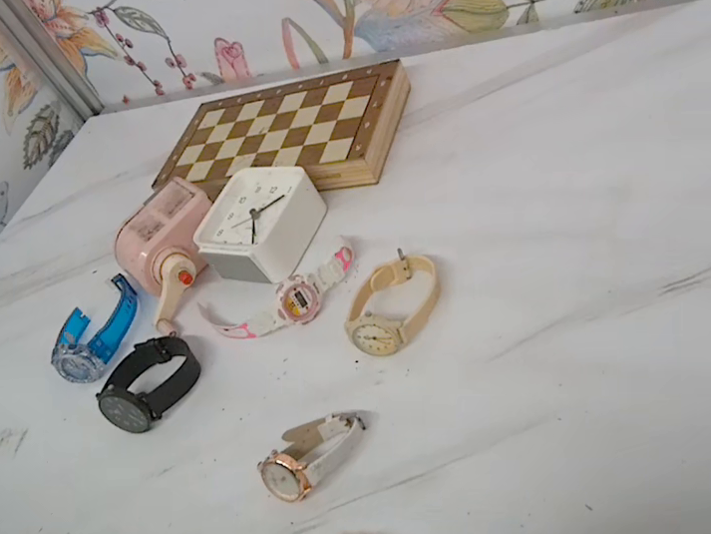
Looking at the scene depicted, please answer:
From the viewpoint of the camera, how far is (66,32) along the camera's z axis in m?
0.887

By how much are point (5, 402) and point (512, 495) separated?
46.1 centimetres

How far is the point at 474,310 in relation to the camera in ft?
1.401

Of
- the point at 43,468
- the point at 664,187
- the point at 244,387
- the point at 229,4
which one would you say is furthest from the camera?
the point at 229,4

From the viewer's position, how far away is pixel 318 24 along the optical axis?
736 mm

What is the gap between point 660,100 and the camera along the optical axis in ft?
1.544

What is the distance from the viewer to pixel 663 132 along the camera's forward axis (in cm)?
45.1

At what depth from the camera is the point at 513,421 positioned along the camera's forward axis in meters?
0.370

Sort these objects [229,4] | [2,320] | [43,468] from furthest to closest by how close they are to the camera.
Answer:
[229,4]
[2,320]
[43,468]

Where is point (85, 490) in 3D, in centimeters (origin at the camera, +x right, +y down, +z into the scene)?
(-19.6, 14.9, 47.8)

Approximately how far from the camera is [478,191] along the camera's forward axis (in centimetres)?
49.3

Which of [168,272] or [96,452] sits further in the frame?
[168,272]

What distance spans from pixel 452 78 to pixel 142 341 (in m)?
0.342

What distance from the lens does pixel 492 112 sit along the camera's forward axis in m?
0.543

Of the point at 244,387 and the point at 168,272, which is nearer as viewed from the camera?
the point at 244,387

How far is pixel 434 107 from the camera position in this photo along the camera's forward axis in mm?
579

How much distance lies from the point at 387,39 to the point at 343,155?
0.224m

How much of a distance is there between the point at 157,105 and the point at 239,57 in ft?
0.406

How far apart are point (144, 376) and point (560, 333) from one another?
1.045ft

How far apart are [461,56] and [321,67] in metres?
0.202

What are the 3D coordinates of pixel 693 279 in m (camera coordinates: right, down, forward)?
(0.187, 0.006, 0.375)

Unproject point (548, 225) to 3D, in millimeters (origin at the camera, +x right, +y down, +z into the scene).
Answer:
(126, -26, 444)
